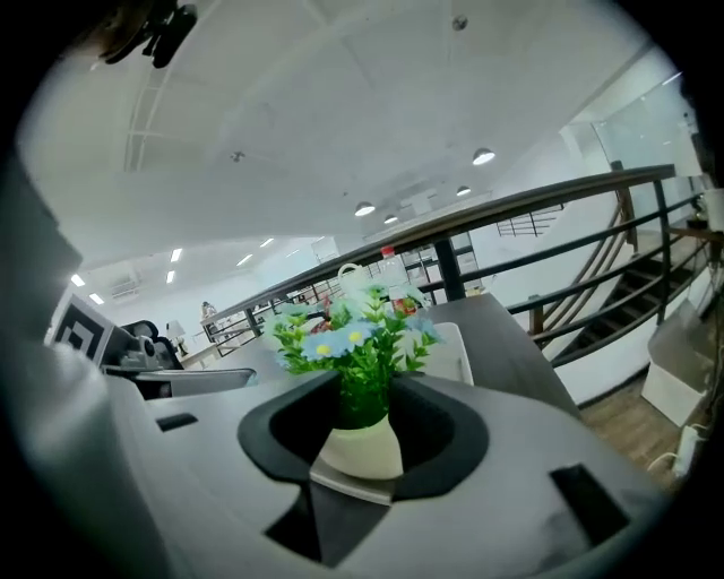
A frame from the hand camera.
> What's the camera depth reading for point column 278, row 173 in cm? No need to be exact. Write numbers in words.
Two hundred ninety-two centimetres
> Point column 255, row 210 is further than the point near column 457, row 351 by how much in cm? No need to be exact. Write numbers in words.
Two hundred fifty-seven centimetres
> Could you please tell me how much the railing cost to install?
I'm sorry, but the photo can't show what the railing cost.
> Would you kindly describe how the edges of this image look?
The corners are black and the view is curved, as with a fisheye lens.
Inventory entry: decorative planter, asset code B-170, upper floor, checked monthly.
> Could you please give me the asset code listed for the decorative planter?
B-170
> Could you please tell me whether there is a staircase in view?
Yes, there is.
